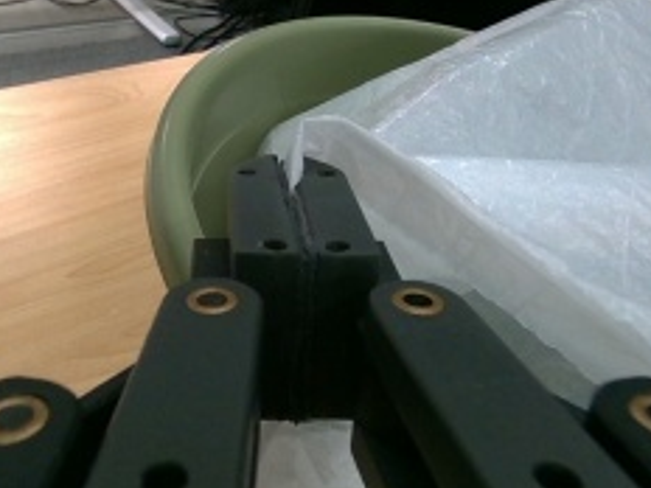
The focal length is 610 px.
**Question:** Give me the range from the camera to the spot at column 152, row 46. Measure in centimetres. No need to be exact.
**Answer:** 182 cm

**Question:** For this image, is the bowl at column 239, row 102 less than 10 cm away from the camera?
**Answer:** no

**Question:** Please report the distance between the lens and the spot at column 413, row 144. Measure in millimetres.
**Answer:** 164 mm

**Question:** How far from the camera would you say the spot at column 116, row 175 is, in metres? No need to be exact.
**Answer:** 0.43 m

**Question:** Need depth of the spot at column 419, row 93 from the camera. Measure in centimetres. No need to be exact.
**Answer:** 17 cm

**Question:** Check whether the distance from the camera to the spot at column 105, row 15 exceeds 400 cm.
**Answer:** no

